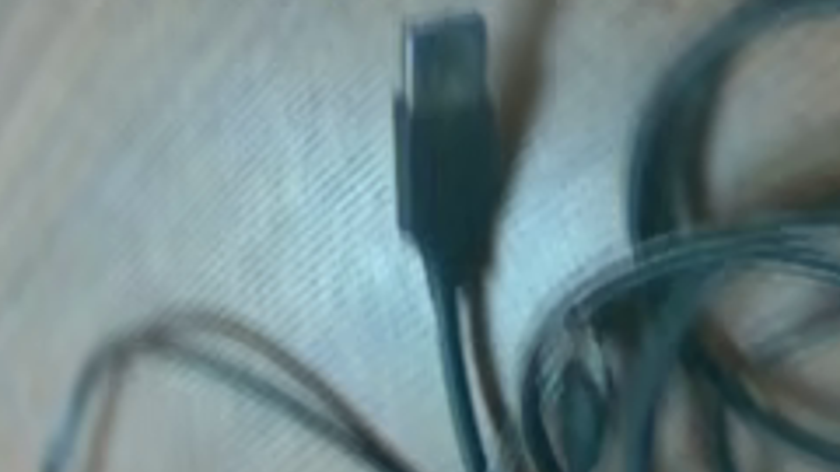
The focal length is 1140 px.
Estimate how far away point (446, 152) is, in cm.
18.3
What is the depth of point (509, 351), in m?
0.192
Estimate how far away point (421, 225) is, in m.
0.188
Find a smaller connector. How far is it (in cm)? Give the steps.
Pixel: (442, 106)
Endpoints: (449, 15), (449, 284)
Size in the image = 284 − 15 = 269 px
Real size ≈ 4.5 cm
Depth = focal length × real size ÷ size in the image = 1140 × 4.5 ÷ 269 = 19.1 cm
